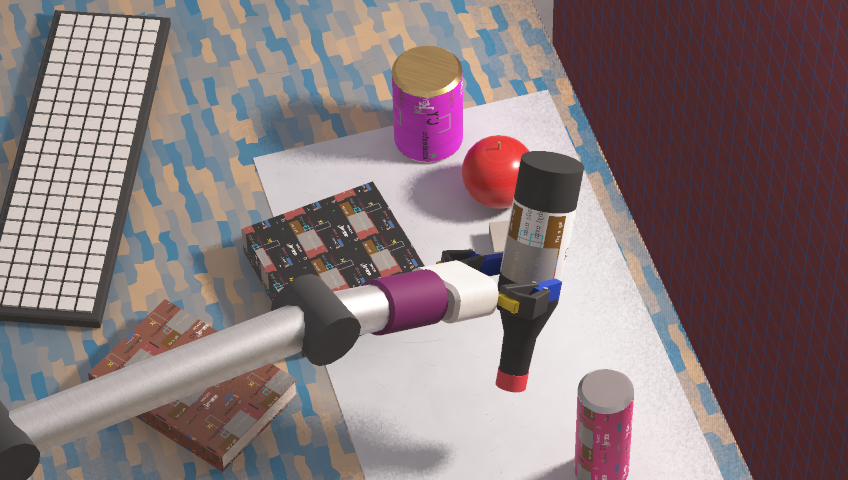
- Say whether the bottle located at (535, 250) is located less than 5 meters from the camera that shot this.
= Yes
- So is the can located at (427, 103) further from the camera than 2 meters, would you say?
= Yes
- Camera-to-keyboard located at (77, 166) range in m?
= 2.99
- Could you estimate how far the spot at (617, 296) is from the camera in m?
= 2.89
- What is the distance between the camera and the spot at (181, 182) in m?
= 3.00
- How far off is the spot at (356, 348) from whoever took this picture in m?
= 2.85
